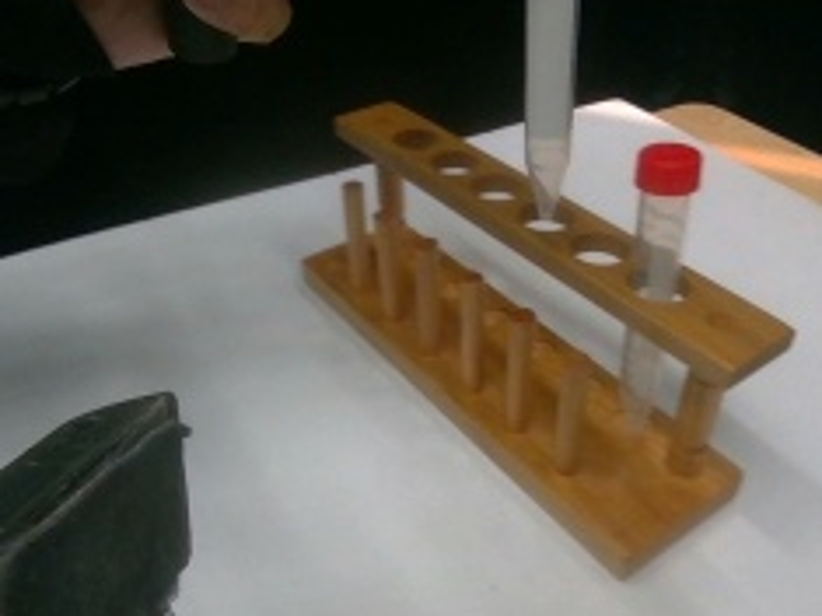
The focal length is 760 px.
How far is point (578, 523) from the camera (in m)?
0.286
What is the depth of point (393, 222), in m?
0.347
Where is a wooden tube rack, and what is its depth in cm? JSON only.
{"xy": [627, 481], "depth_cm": 29.5}
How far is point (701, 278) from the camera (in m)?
0.274
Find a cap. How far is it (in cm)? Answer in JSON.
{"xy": [669, 162], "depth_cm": 24.2}
